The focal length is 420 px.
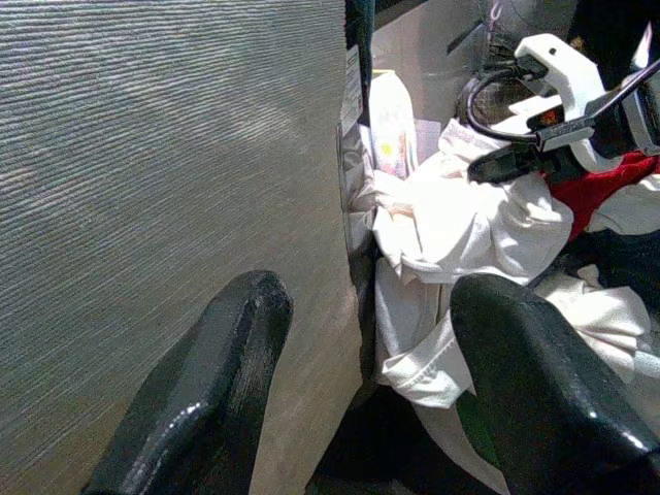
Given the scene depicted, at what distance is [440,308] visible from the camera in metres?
0.446

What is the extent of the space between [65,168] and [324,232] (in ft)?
0.644

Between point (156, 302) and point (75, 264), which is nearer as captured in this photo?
point (75, 264)

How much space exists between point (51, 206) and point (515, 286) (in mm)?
133

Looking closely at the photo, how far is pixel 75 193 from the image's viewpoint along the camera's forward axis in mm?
135

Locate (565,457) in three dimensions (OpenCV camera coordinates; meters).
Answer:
(0.034, 0.030, 0.060)

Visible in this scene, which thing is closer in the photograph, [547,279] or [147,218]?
[147,218]

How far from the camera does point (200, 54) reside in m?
0.167

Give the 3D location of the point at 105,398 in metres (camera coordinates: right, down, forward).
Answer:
(-0.091, 0.061, 0.167)

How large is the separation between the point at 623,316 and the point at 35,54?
434mm

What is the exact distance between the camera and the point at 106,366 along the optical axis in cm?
16.3

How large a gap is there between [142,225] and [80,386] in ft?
0.211

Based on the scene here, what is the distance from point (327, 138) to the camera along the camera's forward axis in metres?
0.281

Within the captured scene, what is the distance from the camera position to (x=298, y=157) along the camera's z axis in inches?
9.89

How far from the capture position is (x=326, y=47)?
0.251 metres

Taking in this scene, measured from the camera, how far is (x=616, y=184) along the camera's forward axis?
0.338m

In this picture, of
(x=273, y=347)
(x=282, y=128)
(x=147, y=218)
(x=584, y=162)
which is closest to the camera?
(x=273, y=347)

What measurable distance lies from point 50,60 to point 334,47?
6.91 inches

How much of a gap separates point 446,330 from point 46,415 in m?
0.360

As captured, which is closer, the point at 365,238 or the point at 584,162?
the point at 584,162

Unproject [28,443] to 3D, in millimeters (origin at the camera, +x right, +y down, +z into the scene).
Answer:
(-106, 69, 146)

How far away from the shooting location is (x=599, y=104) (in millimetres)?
274

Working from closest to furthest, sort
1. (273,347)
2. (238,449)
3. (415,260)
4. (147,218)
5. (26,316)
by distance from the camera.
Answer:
(238,449) → (273,347) → (26,316) → (147,218) → (415,260)
